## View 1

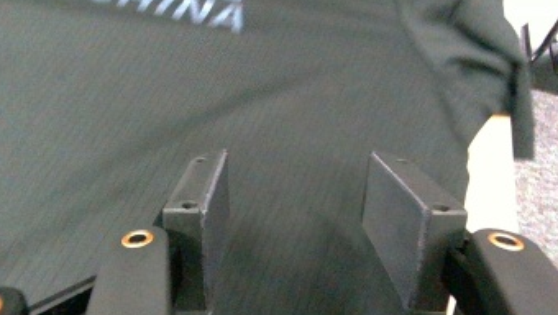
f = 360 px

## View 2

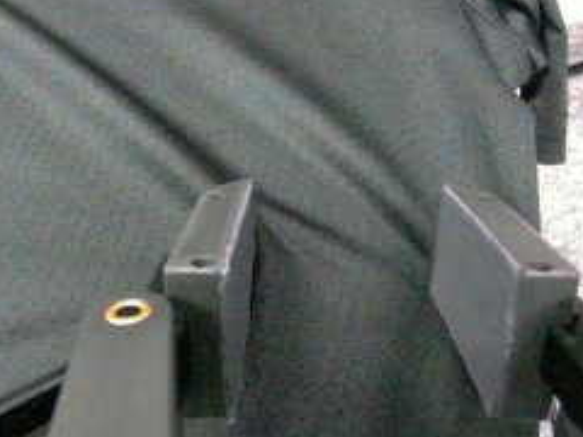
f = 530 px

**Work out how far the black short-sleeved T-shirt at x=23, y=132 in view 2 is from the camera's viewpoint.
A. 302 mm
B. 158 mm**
B

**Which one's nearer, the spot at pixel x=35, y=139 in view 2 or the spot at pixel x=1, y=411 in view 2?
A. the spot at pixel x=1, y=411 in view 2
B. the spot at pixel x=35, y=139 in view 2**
A

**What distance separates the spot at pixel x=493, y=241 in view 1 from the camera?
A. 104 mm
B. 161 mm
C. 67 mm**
C

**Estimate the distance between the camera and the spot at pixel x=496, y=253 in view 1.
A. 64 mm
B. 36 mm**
A

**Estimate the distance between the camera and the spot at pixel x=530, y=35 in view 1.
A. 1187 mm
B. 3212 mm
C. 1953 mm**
A

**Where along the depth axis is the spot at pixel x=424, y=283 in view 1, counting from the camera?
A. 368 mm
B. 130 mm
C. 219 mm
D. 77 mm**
D

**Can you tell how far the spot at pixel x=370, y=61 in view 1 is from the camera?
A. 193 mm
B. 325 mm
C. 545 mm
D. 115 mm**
A

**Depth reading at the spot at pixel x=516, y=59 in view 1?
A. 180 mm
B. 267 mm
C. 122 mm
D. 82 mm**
A

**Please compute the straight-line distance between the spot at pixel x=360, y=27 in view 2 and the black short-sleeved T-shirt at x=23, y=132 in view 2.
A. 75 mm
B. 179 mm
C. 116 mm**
C

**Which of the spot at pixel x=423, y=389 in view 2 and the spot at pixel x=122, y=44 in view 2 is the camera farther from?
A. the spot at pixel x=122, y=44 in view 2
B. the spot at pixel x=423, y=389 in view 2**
A

